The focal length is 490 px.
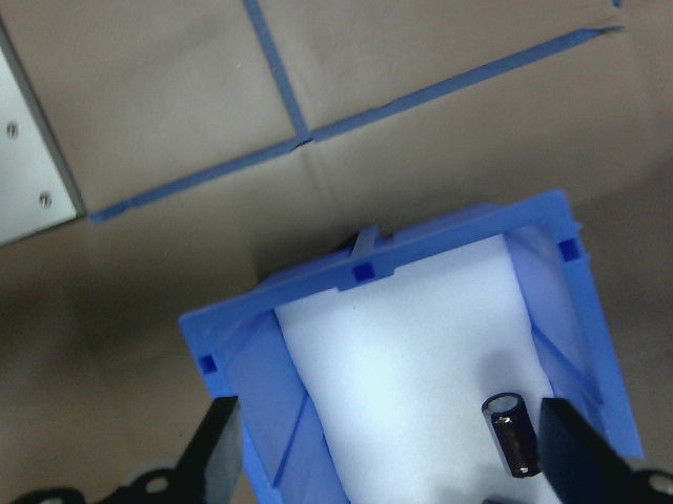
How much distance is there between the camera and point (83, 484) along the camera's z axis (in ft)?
1.448

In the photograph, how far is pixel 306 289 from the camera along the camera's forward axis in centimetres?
24.4

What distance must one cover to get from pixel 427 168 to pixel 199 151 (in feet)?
0.584

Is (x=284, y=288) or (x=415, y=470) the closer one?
(x=284, y=288)

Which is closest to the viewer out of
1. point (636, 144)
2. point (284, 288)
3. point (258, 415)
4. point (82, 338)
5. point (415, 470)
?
point (284, 288)

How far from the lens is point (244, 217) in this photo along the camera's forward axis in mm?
387

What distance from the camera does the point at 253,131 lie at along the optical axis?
0.376 metres

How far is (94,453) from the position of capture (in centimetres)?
43.5

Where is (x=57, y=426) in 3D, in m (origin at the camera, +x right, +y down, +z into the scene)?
(-0.254, 0.156, 0.434)

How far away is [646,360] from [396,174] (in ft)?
0.784

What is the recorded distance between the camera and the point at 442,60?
354 mm

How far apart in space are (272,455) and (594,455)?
0.220 m

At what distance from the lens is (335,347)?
1.215 ft

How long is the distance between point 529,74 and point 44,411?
0.489 metres

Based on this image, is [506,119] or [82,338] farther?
[82,338]

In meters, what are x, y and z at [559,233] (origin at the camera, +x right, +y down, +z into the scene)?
(0.097, -0.008, 0.216)

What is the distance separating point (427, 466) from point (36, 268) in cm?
36.0

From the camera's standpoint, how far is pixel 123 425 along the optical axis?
1.402 ft

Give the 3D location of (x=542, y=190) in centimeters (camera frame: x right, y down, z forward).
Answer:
(14.9, -4.6, 36.1)

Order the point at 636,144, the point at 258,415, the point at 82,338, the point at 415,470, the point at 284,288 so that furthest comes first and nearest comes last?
the point at 82,338 > the point at 415,470 > the point at 636,144 > the point at 258,415 > the point at 284,288

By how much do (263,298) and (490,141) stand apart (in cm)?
21.4

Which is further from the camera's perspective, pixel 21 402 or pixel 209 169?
pixel 21 402

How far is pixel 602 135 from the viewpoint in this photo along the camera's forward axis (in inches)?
13.80
